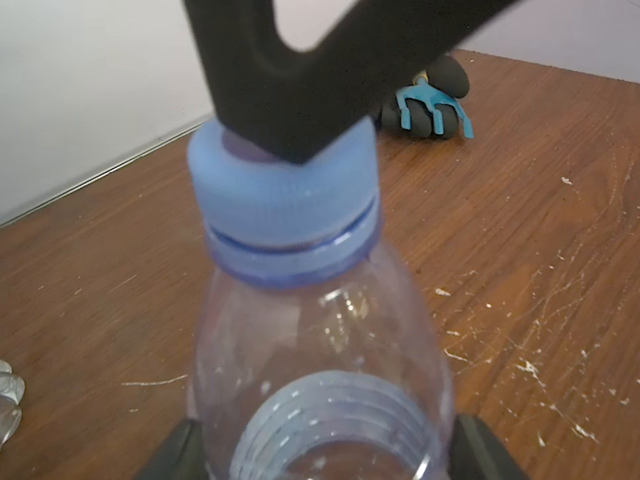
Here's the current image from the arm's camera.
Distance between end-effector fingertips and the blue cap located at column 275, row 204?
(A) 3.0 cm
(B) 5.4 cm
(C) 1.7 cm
B

